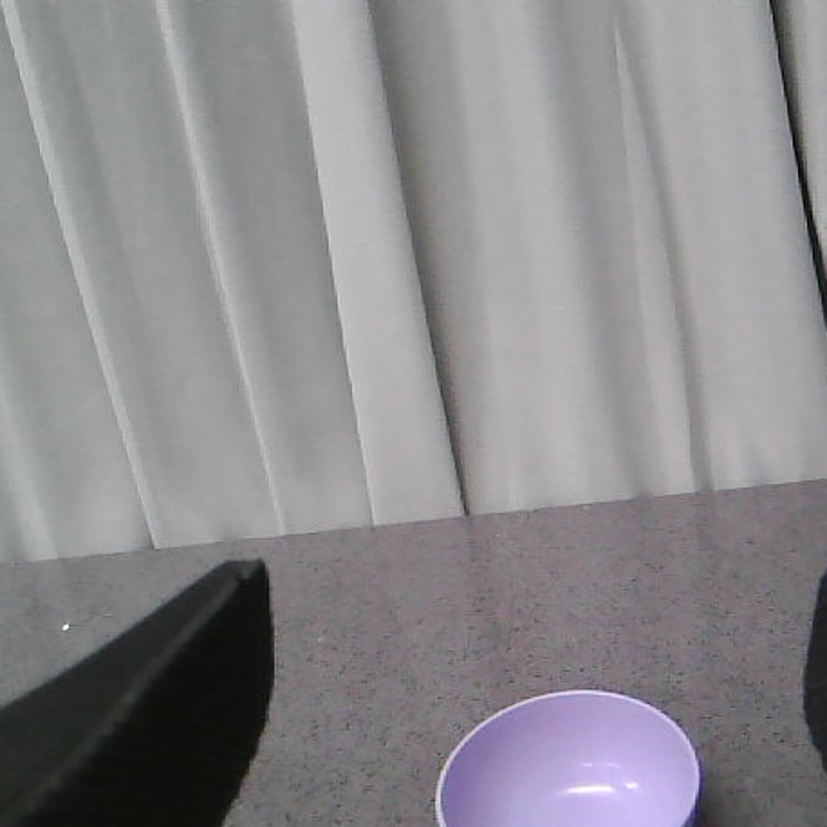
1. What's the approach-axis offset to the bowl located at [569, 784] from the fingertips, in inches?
Roughly 11.5 in
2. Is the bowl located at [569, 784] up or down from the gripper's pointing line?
Down
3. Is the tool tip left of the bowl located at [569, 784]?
Yep
